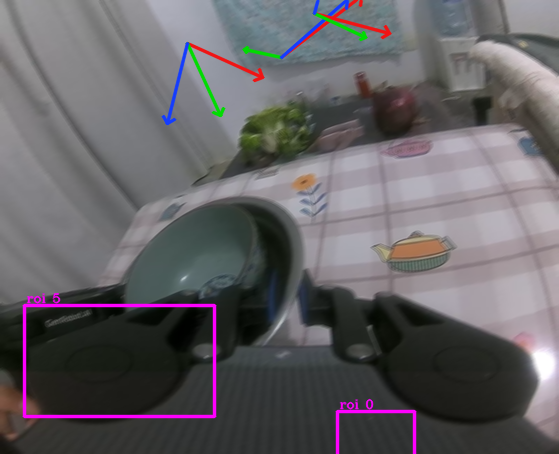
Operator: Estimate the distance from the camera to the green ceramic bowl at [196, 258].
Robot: 0.202 m
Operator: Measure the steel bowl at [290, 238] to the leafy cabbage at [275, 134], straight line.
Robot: 0.430 m
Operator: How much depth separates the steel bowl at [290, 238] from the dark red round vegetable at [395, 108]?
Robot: 0.263 m
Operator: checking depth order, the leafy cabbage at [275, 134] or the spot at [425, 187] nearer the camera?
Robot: the spot at [425, 187]
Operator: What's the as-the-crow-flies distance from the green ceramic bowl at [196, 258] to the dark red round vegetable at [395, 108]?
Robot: 0.412 m
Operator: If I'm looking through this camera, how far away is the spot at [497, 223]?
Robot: 0.193 m
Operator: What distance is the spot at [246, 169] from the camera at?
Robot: 0.604 m
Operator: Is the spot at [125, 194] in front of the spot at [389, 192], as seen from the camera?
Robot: no
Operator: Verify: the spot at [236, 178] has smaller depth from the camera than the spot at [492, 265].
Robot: no
